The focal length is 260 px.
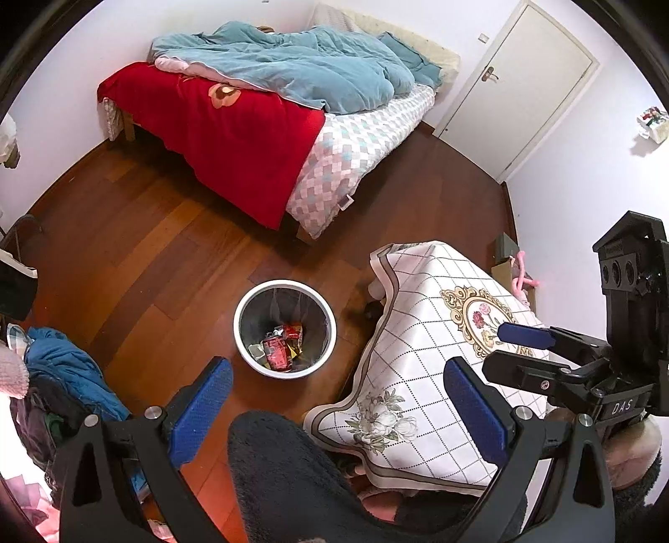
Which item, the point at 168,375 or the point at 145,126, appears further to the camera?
the point at 145,126

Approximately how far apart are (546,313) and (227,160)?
5.310 ft

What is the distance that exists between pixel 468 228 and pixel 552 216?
67.0 centimetres

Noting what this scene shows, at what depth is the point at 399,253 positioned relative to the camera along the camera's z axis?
694 millimetres

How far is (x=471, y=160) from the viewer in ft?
7.20

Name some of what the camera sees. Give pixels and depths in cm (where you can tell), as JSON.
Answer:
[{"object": "white floral cloth", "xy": [439, 326], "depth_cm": 51.0}, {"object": "white trash bin", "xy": [289, 372]}, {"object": "closed door", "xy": [519, 84]}]

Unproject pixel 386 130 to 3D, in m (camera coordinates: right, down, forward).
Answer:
(0.183, -0.568, 0.816)

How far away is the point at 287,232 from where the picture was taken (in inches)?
40.41

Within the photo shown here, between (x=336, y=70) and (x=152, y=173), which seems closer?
(x=336, y=70)

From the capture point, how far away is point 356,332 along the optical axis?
3.016 ft

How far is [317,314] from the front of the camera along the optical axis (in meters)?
0.66

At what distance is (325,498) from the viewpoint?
0.26m

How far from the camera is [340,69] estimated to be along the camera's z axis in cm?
66.0

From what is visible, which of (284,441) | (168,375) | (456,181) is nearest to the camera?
(284,441)

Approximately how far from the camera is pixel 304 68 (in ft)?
1.98

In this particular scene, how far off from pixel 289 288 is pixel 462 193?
1.70m

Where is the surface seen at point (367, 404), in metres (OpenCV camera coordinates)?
(0.059, 0.236, 0.460)

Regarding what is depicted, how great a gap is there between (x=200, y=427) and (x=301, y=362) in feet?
2.14
